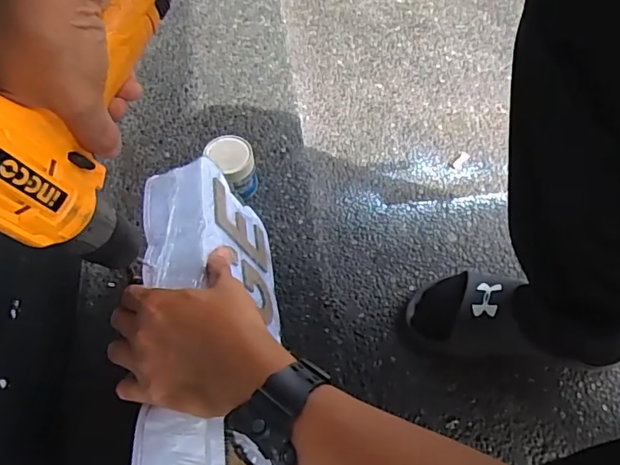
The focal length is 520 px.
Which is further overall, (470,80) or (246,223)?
(470,80)

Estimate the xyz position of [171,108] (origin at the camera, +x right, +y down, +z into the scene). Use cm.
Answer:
(-21.8, -19.5, 81.2)

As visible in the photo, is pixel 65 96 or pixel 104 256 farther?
pixel 104 256

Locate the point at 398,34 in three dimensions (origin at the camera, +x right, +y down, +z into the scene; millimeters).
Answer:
(175, -392, 1026)

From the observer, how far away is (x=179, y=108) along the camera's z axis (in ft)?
2.668

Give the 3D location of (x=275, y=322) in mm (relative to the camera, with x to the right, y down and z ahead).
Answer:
(-35, 92, 532)

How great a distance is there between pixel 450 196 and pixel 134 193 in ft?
1.587

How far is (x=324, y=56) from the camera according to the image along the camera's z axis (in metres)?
0.989

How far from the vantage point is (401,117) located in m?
0.912

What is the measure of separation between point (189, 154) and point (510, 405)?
56.0cm

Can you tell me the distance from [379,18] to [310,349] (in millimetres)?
731

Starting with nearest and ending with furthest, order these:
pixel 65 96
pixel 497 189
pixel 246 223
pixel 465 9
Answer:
pixel 65 96
pixel 246 223
pixel 497 189
pixel 465 9

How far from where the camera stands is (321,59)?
98.6 centimetres

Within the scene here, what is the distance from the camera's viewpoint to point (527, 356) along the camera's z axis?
678 mm

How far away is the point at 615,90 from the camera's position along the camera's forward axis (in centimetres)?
36.9

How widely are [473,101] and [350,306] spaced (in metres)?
0.464

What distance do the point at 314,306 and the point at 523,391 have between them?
29.7cm

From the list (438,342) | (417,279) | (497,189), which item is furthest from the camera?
(497,189)

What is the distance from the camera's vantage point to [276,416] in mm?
298

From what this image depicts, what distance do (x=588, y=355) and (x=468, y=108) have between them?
1.569ft

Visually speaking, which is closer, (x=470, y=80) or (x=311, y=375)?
(x=311, y=375)

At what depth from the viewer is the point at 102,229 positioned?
1.161 feet

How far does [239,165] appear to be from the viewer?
66.0 centimetres
